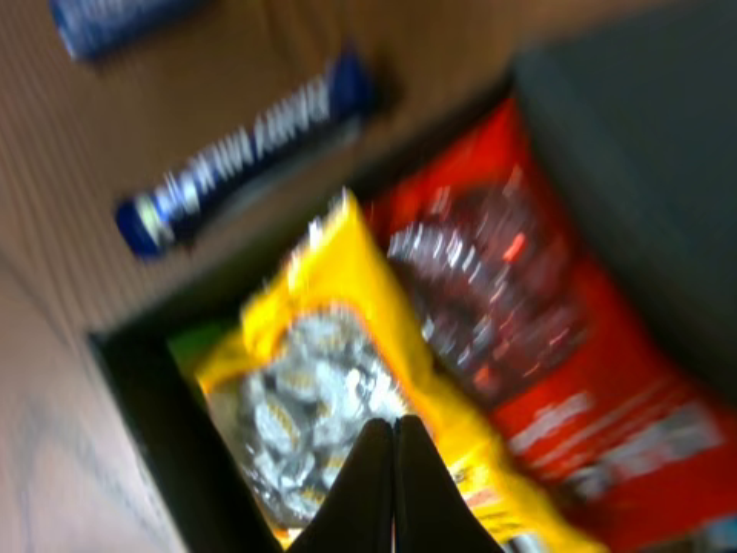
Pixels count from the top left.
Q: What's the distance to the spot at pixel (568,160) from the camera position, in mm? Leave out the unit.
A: 167
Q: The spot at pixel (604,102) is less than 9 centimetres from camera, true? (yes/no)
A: no
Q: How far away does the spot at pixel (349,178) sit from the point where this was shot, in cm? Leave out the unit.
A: 18
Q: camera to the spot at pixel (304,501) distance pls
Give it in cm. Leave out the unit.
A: 18
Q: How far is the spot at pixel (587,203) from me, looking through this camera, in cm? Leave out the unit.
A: 17
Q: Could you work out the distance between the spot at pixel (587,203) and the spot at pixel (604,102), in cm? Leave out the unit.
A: 3
